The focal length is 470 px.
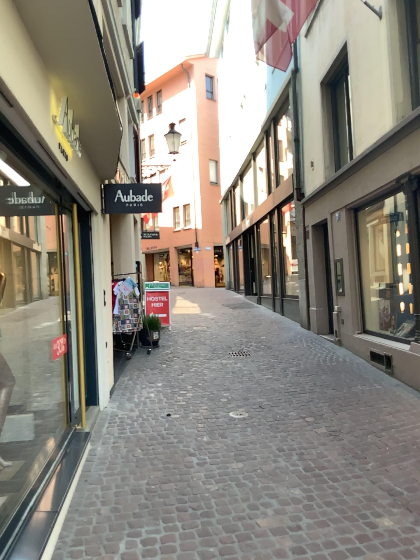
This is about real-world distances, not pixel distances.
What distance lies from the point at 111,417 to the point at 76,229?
200cm

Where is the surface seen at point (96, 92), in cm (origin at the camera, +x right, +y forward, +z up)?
(-82, 331, 133)

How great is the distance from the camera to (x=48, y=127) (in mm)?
2900

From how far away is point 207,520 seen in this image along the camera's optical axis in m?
3.00

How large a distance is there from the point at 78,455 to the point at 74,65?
9.87 feet

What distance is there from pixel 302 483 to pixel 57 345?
220 centimetres

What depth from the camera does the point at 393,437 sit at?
14.2 feet

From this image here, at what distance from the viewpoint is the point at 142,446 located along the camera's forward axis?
418cm

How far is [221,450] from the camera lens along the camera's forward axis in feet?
13.4

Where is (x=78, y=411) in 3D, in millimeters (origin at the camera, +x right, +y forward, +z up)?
(-1249, 4402, -1257)

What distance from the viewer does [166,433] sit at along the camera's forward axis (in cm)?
449

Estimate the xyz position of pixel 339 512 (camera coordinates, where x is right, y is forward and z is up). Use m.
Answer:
(0.86, 3.11, -1.56)

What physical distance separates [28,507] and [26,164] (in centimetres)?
224

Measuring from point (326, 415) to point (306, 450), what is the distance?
3.13 feet

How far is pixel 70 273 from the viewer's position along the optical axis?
447 centimetres

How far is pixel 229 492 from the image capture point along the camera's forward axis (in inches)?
132

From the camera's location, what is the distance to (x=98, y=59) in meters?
2.93
